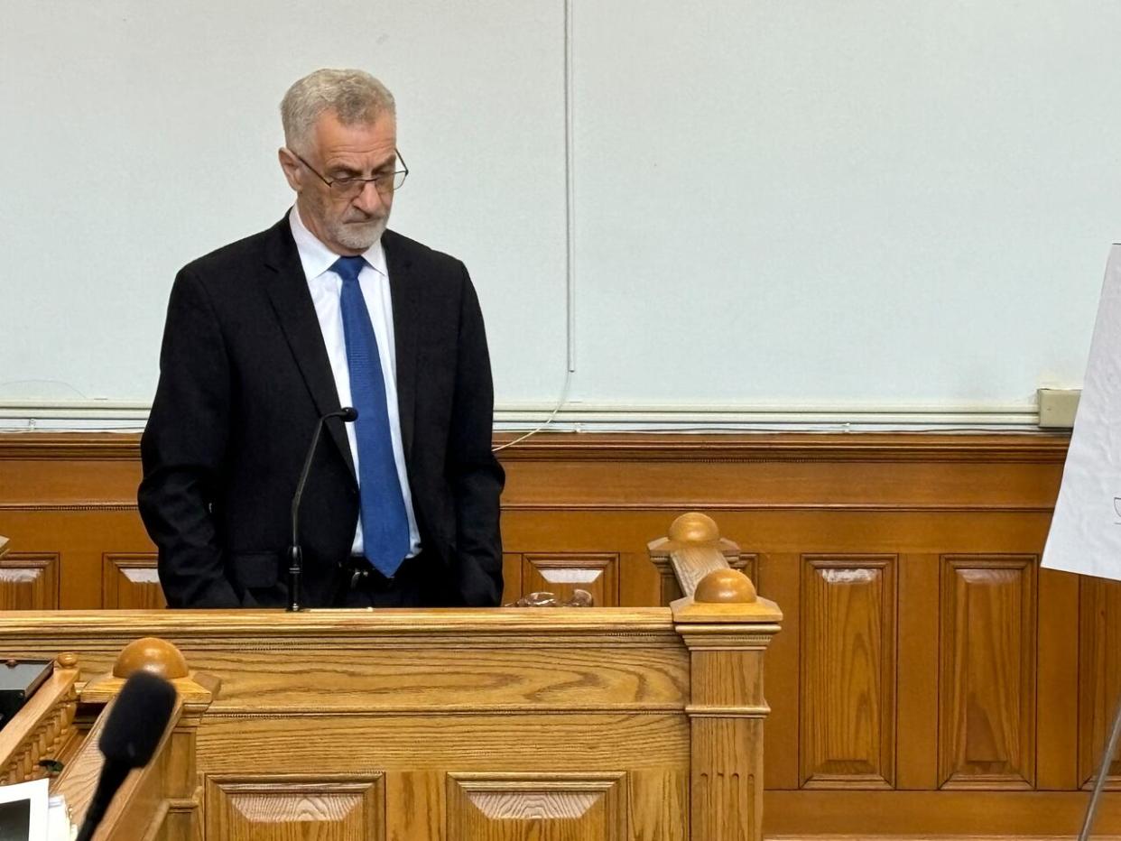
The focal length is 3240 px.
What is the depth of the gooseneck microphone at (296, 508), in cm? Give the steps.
Edges: (346, 407), (288, 608)
Real span across the view ≈ 33.2 cm
Apparent span = √((346 − 288)² + (608 − 407)²) = 209 px
Distance = focal length × real span ÷ apparent span = 3240 × 33.2 ÷ 209 = 514.7 cm
